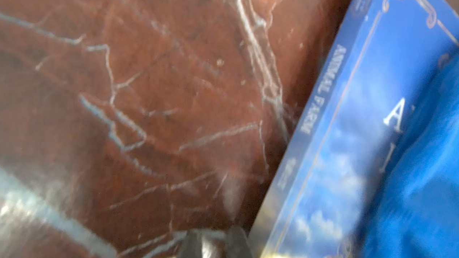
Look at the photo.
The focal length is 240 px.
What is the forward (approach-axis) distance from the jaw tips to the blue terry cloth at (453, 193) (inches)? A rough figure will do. ~1 in
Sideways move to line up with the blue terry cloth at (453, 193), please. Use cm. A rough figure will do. 12 cm to the right
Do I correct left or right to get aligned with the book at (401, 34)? Right
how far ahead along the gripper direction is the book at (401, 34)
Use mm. ~44 mm
